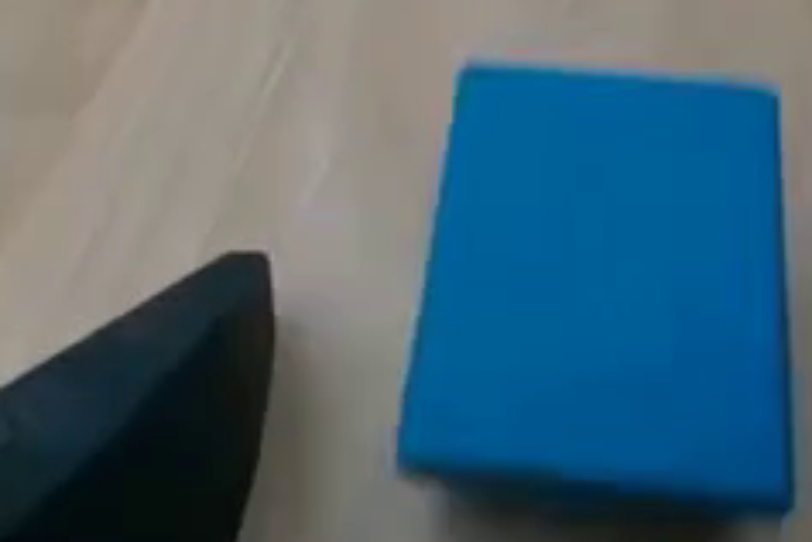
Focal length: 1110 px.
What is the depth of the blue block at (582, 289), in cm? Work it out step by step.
Actual size: about 2.6 cm
Endpoints: (426, 279), (785, 303)
Apparent size = sqrt((785 - 426)^2 + (303 - 279)^2) = 360 px
Distance = focal length * actual size / apparent size = 1110 * 2.6 / 360 = 8.0 cm
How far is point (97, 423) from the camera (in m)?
0.071
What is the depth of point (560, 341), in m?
0.078
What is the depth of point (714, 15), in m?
0.120
